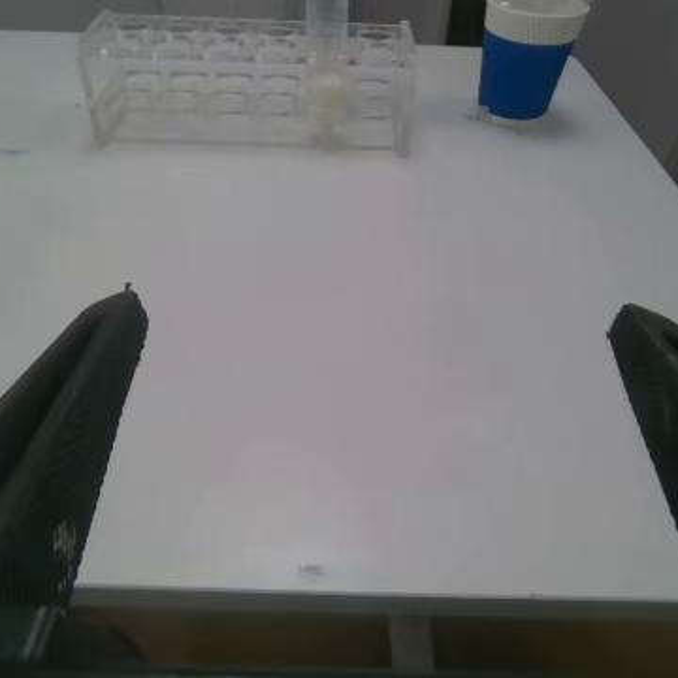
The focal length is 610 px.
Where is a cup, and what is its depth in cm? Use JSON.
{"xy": [533, 27], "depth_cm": 44.8}
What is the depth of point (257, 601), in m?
0.227
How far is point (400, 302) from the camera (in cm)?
34.5
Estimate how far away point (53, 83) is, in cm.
54.0
